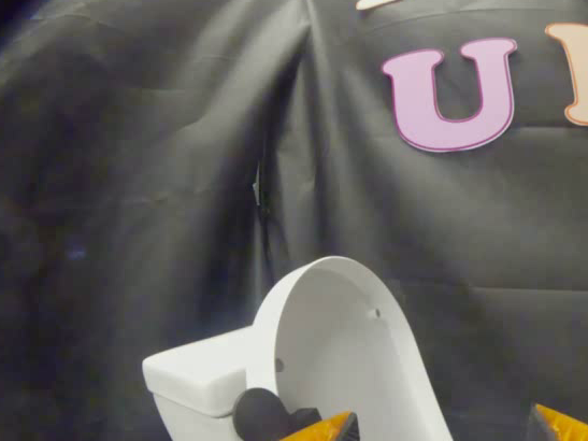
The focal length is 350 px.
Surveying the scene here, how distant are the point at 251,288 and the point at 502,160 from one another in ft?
2.005

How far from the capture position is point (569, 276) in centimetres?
52.3

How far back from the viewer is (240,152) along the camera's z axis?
2.531ft

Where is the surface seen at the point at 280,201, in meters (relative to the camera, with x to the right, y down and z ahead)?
(-0.034, -0.049, 0.810)

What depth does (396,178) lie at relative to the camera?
0.786 metres

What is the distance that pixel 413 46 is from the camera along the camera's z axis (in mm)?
793

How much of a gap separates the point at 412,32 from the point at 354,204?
0.562m

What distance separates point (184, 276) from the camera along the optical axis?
2.124 feet

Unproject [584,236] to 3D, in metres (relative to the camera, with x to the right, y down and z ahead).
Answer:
(0.552, 0.013, 0.516)

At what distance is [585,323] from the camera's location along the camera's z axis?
484 mm

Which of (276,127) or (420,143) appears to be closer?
(420,143)

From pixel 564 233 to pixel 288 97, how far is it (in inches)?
29.46

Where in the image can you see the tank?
(198, 378)

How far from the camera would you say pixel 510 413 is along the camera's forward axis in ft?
1.806

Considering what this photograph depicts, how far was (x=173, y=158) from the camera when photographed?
0.682m

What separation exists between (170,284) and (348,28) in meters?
0.909

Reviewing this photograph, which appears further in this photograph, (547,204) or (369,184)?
(369,184)
